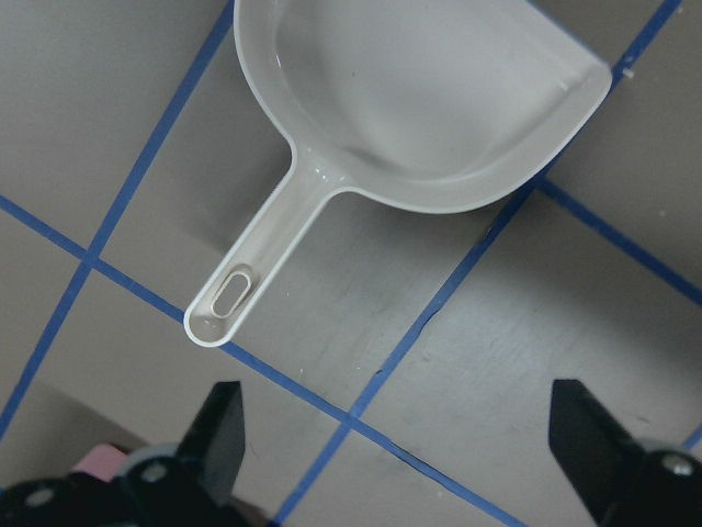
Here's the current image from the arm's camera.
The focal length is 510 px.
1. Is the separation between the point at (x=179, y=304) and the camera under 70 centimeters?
Yes.
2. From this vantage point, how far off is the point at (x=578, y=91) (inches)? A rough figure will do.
13 inches.
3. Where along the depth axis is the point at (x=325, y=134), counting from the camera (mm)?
357 millimeters.
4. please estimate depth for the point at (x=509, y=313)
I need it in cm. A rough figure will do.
39 centimeters.
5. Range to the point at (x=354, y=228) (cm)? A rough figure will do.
38 centimeters.
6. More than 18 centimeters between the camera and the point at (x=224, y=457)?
No.
